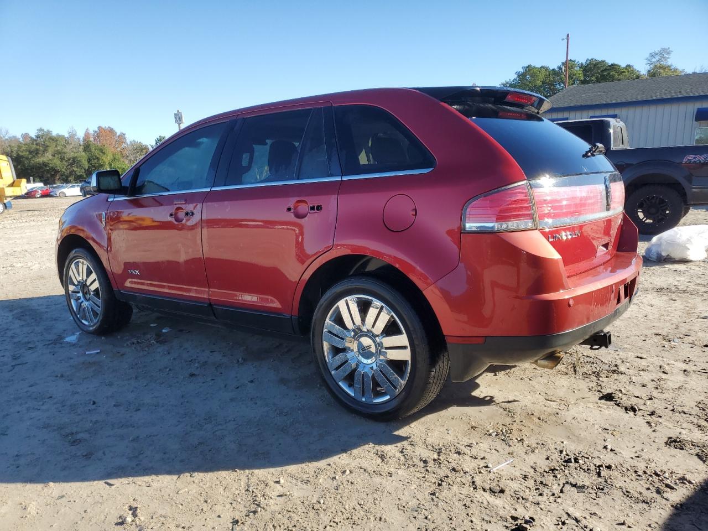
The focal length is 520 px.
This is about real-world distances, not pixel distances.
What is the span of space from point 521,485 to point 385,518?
645 millimetres

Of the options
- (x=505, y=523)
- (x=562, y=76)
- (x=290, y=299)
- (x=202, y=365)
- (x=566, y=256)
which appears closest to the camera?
(x=505, y=523)

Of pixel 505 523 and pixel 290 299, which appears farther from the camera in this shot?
pixel 290 299

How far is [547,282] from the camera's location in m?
2.44

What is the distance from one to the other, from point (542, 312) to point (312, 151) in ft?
5.58

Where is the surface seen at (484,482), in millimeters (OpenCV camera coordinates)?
(601, 994, 2396)

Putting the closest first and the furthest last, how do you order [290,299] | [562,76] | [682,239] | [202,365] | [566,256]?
[566,256] → [290,299] → [202,365] → [682,239] → [562,76]

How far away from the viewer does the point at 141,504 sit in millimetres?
2361

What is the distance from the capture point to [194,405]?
11.0 ft

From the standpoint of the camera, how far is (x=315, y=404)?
329 cm

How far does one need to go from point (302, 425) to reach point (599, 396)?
1820mm

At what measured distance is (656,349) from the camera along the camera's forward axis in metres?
3.94

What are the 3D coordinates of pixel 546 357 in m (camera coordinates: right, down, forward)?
(1.01, 0.48, 2.73)

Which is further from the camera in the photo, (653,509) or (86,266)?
(86,266)

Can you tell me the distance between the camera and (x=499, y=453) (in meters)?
2.62

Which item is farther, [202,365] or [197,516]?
[202,365]

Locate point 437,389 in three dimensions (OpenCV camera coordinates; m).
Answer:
(0.46, 0.68, 2.86)

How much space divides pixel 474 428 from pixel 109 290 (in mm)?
3469

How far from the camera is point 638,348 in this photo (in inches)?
157

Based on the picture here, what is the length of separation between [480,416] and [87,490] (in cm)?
208

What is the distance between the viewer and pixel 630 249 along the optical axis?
11.0ft

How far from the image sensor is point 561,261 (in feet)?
8.18

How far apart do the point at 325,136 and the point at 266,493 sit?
205 cm
